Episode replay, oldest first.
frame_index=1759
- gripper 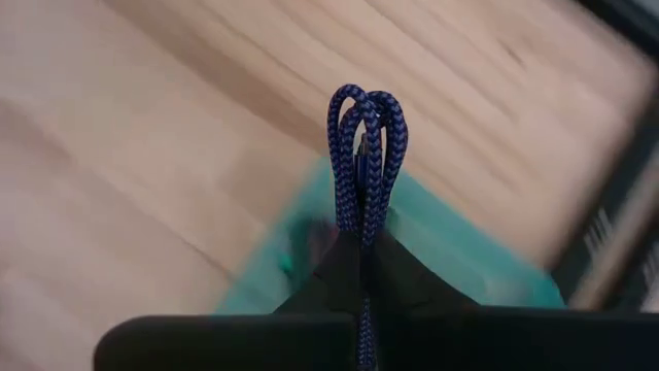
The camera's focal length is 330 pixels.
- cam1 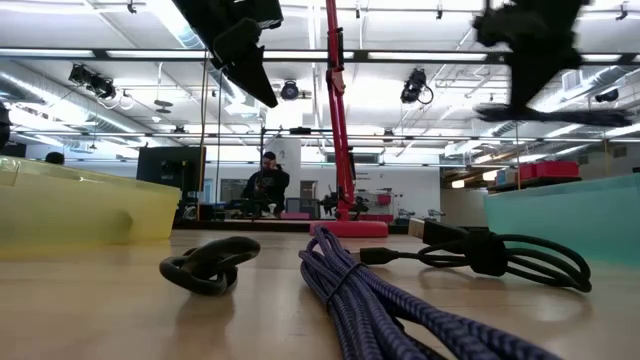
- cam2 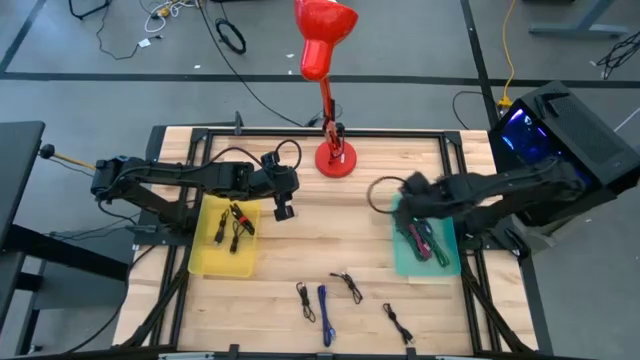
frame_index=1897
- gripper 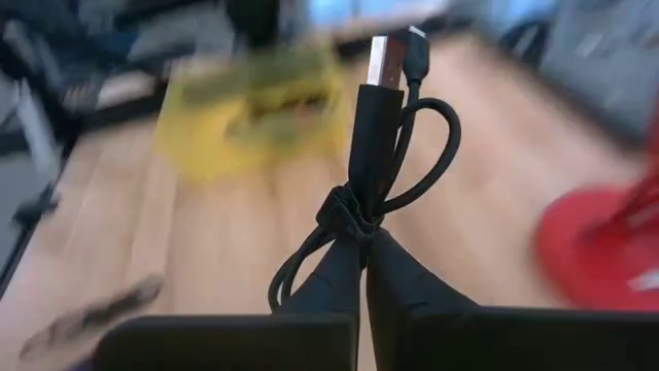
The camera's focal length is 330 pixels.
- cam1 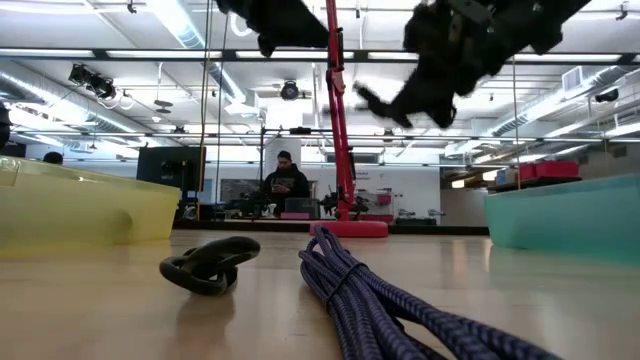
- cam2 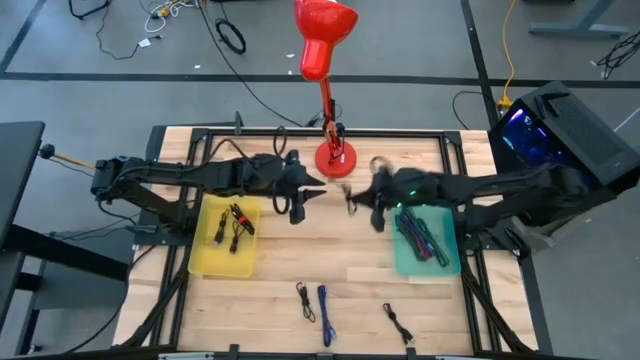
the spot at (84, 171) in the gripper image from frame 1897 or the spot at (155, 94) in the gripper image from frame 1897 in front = the spot at (84, 171) in the gripper image from frame 1897
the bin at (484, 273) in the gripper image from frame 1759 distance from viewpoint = 11.0 in
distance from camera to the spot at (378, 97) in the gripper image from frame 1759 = 4.0 in
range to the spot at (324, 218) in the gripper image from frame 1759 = 10.7 in
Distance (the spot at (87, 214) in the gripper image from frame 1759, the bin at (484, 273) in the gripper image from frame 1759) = 12.7 in
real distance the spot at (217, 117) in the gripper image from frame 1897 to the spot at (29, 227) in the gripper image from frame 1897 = 11.6 in
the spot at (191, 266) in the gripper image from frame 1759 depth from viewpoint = 10.2 in
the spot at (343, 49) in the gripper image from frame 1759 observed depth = 11.4 in
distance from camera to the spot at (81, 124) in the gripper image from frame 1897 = 22.7 in
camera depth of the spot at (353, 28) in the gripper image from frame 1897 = 26.4 in
